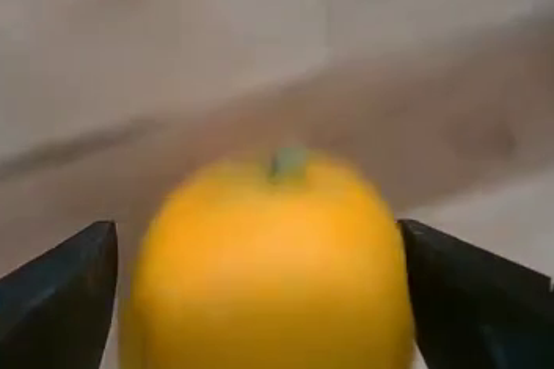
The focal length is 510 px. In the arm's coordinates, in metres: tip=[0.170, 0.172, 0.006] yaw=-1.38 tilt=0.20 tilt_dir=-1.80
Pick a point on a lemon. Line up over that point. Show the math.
Lemon: at (160, 295)
Where the gripper would land: (263, 241)
Offset right in the image ≈ -0.023 m
Offset up in the image ≈ 0.004 m
Image right, in the arm's axes = (cos(yaw), sin(yaw)) = (cos(-1.38), sin(-1.38)) = (0.190, -0.982)
Image up, in the arm's axes = (-sin(yaw), cos(yaw)) = (0.982, 0.190)
Move = offset right * image right + offset up * image up = -0.023 * (0.190, -0.982) + 0.004 * (0.982, 0.190) = (0.000, 0.023) m
New position = tip + move = (0.170, 0.172) + (0.000, 0.023) = (0.170, 0.195) m
Distance to move = sqrt(0.000^2 + 0.023^2) = 0.023 m
Lined up to begin with (within 0.02 m)? 0.023 >= 0.02, so no
